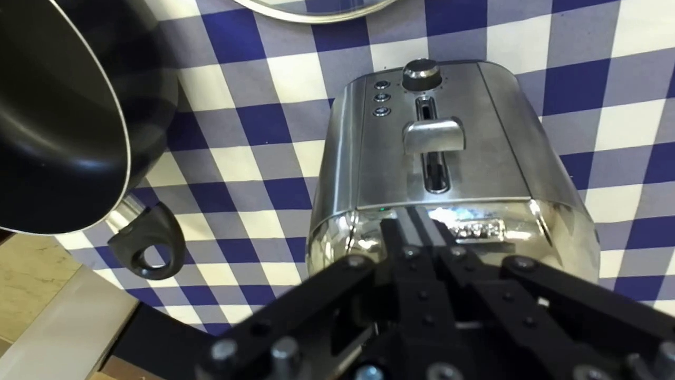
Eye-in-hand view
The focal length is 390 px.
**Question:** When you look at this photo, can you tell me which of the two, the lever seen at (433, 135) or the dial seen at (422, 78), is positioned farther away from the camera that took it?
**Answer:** dial

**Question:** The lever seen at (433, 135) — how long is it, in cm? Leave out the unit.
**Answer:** 3

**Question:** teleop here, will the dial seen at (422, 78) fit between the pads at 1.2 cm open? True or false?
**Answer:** false

